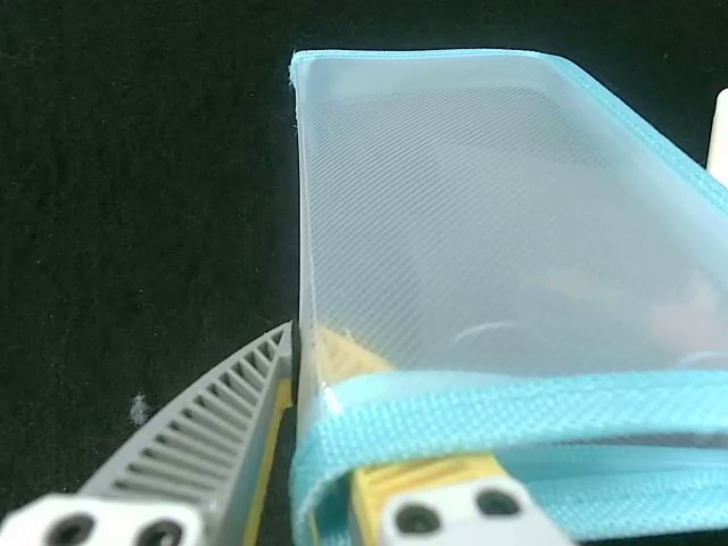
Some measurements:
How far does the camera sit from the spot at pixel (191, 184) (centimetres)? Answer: 24.4 centimetres or so.
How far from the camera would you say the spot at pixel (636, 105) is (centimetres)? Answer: 25.8 centimetres from the camera.
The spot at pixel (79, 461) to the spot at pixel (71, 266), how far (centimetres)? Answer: Roughly 8.4 centimetres.
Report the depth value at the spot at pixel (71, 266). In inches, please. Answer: 9.2 inches from the camera.
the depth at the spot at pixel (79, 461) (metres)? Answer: I'd estimate 0.219 metres.
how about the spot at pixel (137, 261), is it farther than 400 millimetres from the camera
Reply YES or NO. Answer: NO.
